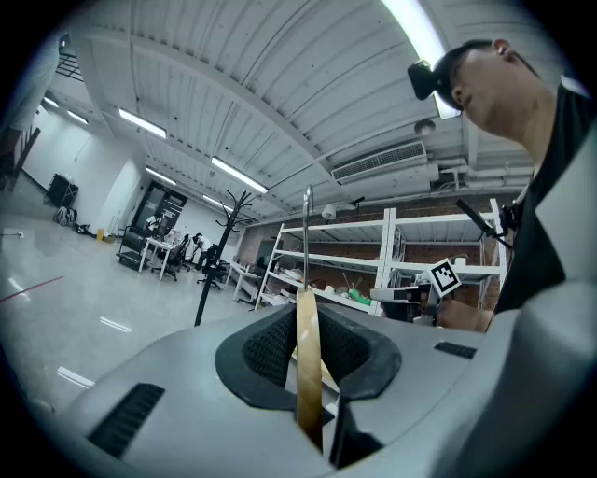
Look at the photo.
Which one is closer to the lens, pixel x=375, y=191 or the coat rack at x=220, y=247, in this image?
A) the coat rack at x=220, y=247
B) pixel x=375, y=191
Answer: A) the coat rack at x=220, y=247
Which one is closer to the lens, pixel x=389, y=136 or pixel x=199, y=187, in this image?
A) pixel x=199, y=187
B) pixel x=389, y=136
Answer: B) pixel x=389, y=136
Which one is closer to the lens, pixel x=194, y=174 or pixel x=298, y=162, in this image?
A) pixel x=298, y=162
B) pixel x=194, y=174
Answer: A) pixel x=298, y=162
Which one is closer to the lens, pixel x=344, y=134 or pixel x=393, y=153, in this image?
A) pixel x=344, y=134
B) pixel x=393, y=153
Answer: B) pixel x=393, y=153
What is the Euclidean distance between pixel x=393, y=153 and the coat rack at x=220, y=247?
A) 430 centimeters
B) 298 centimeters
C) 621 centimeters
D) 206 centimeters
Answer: D) 206 centimeters
